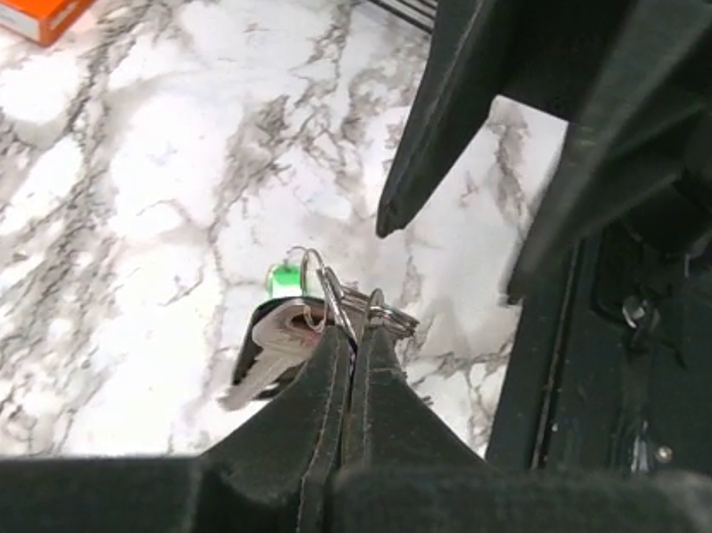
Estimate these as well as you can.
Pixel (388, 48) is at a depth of 54 centimeters.
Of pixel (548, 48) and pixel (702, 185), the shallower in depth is pixel (548, 48).
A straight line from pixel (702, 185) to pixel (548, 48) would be 28 centimeters long.
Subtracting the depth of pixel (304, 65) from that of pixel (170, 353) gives -14 centimeters.
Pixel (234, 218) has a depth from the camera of 41 centimeters.
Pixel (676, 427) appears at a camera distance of 43 centimeters.
